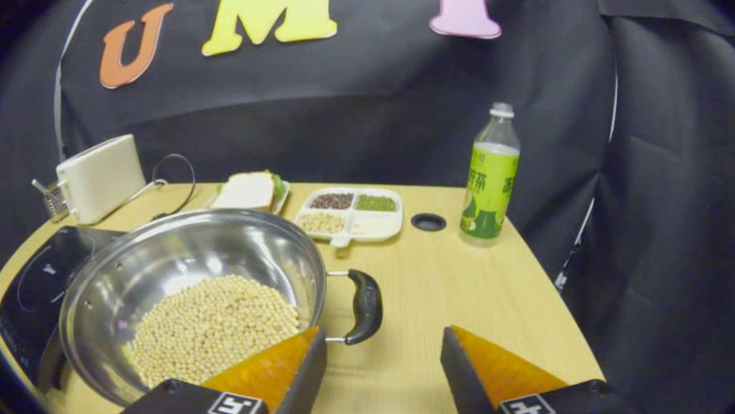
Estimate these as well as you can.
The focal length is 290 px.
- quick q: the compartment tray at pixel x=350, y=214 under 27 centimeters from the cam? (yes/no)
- no
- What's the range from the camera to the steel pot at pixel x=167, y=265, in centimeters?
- 27.8 centimeters
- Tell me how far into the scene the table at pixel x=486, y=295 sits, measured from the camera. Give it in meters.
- 0.285 meters
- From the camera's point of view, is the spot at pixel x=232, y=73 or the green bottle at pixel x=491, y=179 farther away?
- the spot at pixel x=232, y=73
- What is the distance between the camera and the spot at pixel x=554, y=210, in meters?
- 0.682 meters
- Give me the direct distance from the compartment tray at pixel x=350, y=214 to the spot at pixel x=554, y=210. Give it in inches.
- 23.8 inches
